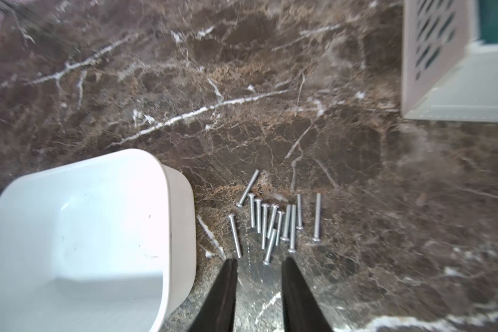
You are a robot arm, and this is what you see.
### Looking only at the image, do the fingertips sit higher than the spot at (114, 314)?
yes

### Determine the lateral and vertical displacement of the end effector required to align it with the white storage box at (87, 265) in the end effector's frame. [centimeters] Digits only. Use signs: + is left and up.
22.6, -14.9

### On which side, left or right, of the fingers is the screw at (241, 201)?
left

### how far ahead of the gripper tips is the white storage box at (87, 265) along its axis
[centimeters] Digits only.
11.1

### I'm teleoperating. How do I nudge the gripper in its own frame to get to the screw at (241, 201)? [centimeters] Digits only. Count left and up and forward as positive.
1.7, -4.8, 11.2

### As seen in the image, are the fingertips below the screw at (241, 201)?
yes

